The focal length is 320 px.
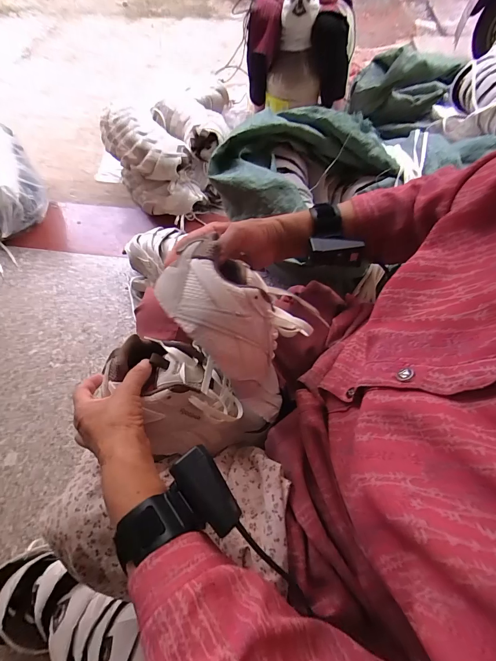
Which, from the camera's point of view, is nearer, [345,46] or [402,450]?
[402,450]

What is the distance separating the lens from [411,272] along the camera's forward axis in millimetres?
290

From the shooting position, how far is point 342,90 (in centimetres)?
128.2

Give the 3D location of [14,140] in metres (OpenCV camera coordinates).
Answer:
(-0.849, -0.691, 1.167)

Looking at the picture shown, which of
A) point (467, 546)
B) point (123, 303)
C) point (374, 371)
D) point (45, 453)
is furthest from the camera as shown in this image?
point (123, 303)

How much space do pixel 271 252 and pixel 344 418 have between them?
22.4cm

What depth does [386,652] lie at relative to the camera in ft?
0.999

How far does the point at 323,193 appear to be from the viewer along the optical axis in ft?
2.528

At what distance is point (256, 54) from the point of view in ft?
3.732

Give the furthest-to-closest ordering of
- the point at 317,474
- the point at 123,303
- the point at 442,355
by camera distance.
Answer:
1. the point at 123,303
2. the point at 317,474
3. the point at 442,355

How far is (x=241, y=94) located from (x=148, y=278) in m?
1.441

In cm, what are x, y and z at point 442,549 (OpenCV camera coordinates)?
(10.1, 11.4, 16.7)

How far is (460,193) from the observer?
0.328 metres

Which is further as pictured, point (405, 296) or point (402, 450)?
point (405, 296)

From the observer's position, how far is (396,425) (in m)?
0.236

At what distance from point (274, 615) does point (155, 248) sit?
0.833 m

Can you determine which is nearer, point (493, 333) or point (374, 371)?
point (493, 333)

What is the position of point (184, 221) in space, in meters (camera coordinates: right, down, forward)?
(-0.216, -0.370, 1.093)

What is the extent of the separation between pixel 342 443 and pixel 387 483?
3.49 inches

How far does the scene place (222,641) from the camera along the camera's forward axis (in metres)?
0.197

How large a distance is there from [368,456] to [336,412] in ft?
0.267

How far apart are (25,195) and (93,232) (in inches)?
8.79

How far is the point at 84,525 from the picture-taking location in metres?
0.330
